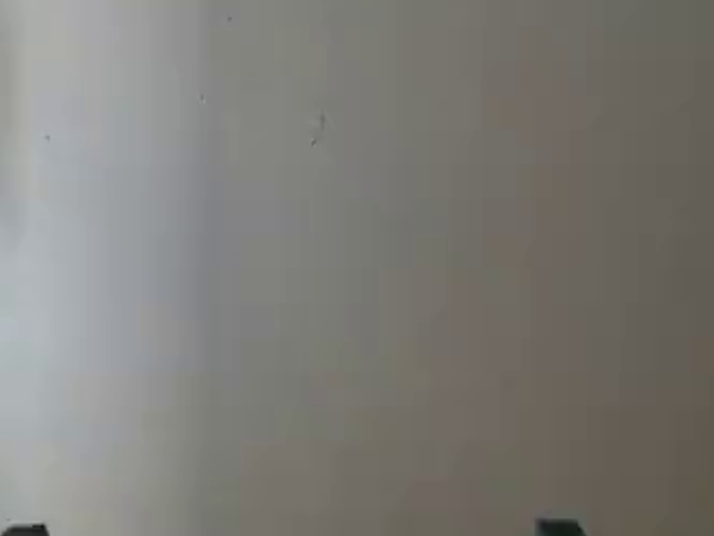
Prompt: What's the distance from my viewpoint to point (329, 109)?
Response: 58.0 cm.

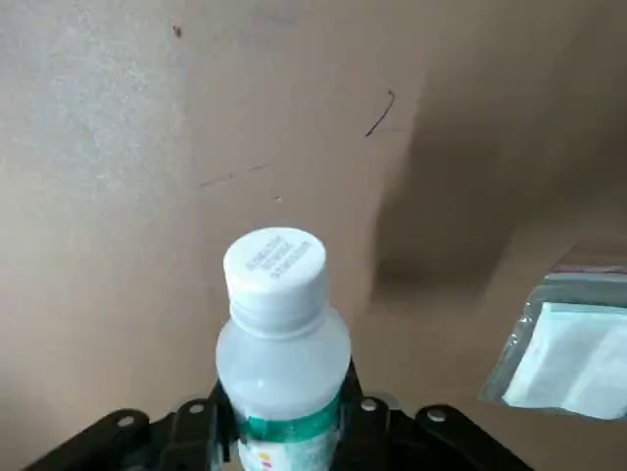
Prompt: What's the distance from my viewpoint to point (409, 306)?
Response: 21.2 cm.

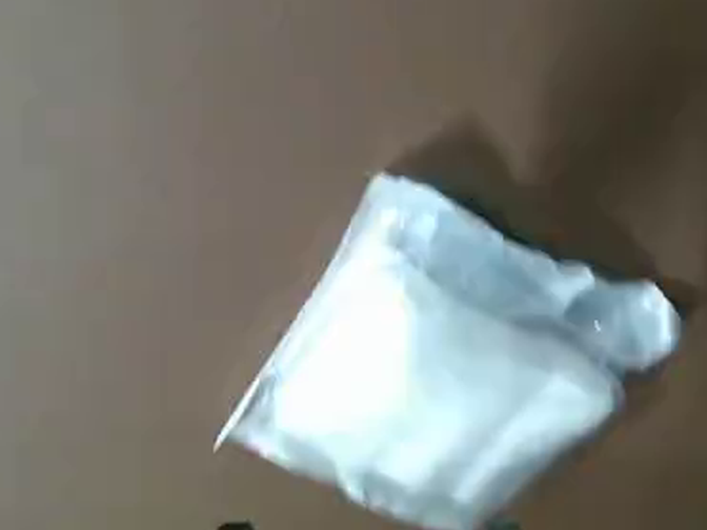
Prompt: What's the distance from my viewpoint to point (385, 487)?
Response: 23.3 cm.

